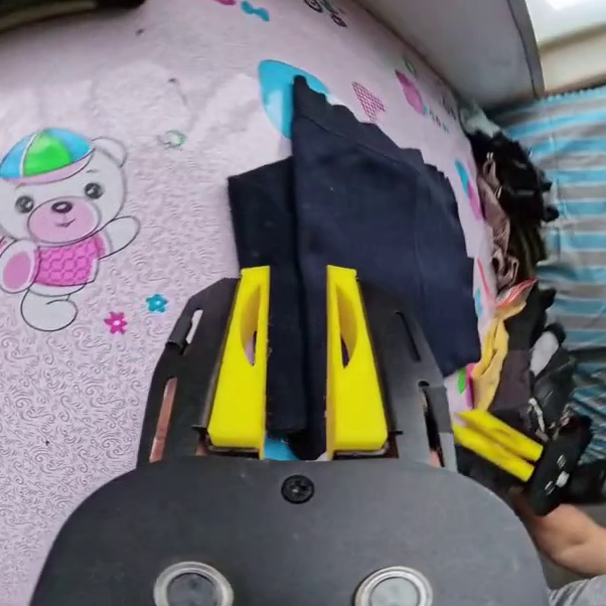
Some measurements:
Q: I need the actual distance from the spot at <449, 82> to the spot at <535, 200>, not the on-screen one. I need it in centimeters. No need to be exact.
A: approx. 81 cm
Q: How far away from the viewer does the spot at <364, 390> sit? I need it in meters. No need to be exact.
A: approx. 0.08 m
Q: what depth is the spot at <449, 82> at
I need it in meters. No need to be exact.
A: approx. 1.10 m
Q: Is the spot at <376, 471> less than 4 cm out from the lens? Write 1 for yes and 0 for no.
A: 0
